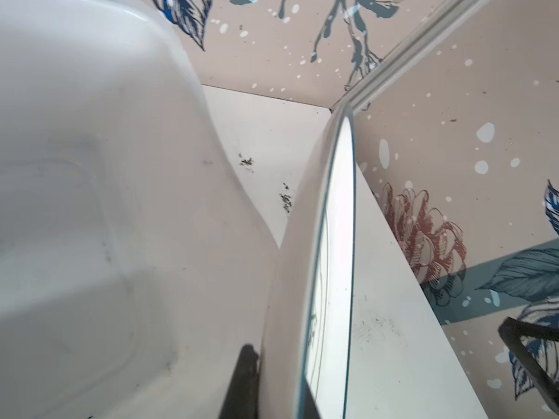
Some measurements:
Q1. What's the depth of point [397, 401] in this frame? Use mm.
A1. 478 mm

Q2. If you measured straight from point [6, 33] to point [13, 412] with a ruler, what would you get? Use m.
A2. 0.248 m

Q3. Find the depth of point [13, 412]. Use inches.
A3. 8.6 in

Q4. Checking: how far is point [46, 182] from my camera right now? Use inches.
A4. 11.2 in

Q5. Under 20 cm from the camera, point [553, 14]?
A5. nope

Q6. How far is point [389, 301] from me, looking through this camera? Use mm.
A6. 573 mm

